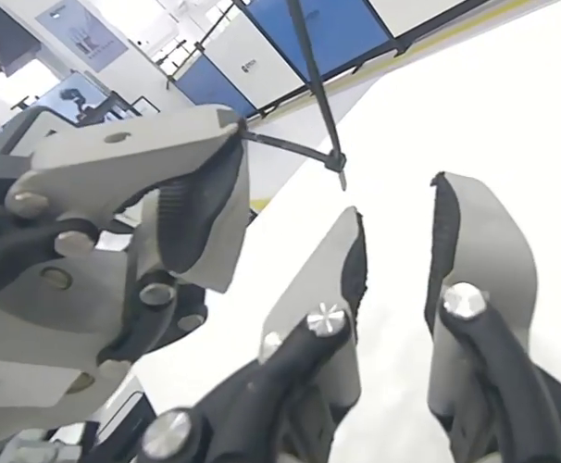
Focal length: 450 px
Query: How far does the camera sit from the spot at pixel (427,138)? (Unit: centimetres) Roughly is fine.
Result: 42
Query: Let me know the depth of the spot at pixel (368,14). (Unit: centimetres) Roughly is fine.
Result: 309
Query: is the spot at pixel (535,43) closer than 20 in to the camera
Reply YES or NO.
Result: YES
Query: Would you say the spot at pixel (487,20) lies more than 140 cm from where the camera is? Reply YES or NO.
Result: YES
